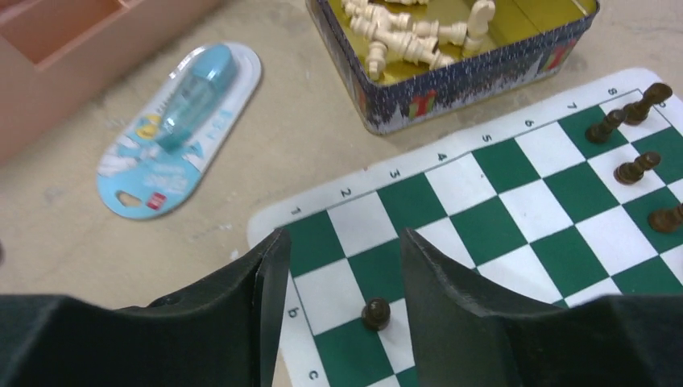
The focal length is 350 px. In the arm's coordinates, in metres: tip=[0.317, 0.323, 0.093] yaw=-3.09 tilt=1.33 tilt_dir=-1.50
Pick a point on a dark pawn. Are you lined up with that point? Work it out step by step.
Dark pawn: at (598, 133)
Where the gripper would land if lowered straight down: (354, 277)
Error right in the picture ≈ 0.175 m
Error up in the picture ≈ 0.096 m
Picture right, in the arm's axes = (cos(yaw), sin(yaw)) = (cos(-3.09), sin(-3.09)) = (-0.999, -0.052)
Picture up, in the arm's axes = (-sin(yaw), cos(yaw)) = (0.052, -0.999)
Move = error right × picture right + error up × picture up = 0.175 × (-0.999, -0.052) + 0.096 × (0.052, -0.999) = (-0.170, -0.105) m
Goal = tip + move = (0.317, 0.323) + (-0.170, -0.105) = (0.147, 0.218) m
Distance to move = √((-0.170)² + (-0.105)²) = 0.200 m
Lined up (within 0.02 m)? 0.200 ≥ 0.02, so no
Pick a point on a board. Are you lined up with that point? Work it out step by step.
Board: at (508, 193)
Where the gripper would land if lowered straight down: (354, 277)
Error right in the picture ≈ 0.107 m
Error up in the picture ≈ 0.056 m
Picture right, in the arm's axes = (cos(yaw), sin(yaw)) = (cos(-3.09), sin(-3.09)) = (-0.999, -0.052)
Picture up, in the arm's axes = (-sin(yaw), cos(yaw)) = (0.052, -0.999)
Move = error right × picture right + error up × picture up = 0.107 × (-0.999, -0.052) + 0.056 × (0.052, -0.999) = (-0.104, -0.062) m
Goal = tip + move = (0.317, 0.323) + (-0.104, -0.062) = (0.213, 0.261) m
Distance to move = √((-0.104)² + (-0.062)²) = 0.121 m
Lined up (within 0.02 m)? 0.121 ≥ 0.02, so no
